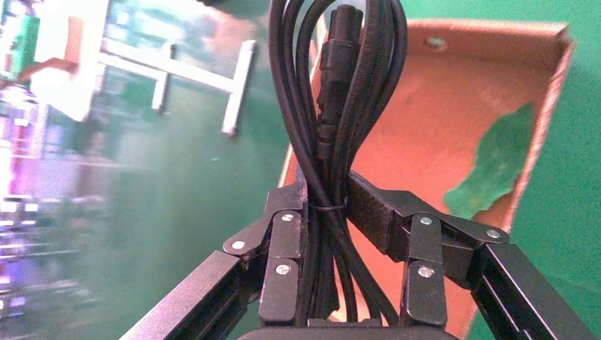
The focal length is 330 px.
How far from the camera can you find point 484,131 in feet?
0.762

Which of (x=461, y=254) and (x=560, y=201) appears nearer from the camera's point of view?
(x=461, y=254)

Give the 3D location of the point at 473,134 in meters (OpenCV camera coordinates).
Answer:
(0.127, -0.026, 0.237)

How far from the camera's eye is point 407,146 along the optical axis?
0.887 ft

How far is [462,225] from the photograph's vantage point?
0.372ft

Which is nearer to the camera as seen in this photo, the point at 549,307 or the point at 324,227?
the point at 549,307

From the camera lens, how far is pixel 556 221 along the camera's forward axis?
0.670ft

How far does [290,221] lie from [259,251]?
0.049ft

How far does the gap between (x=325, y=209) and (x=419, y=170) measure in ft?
0.500

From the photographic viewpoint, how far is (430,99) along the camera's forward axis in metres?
0.259

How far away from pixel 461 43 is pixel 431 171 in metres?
0.096

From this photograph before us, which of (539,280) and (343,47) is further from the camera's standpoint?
(343,47)

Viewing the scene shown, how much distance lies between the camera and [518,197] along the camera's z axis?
0.210m

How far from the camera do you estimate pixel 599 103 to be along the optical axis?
7.57 inches

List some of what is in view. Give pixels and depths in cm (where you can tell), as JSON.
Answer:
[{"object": "box floor", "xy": [436, 125], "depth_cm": 25.5}, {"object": "power cord", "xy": [339, 88]}]

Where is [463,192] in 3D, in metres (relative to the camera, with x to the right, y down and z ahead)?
(0.121, 0.017, 0.240)

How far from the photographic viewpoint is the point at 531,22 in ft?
0.710

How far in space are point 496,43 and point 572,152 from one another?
0.085 meters
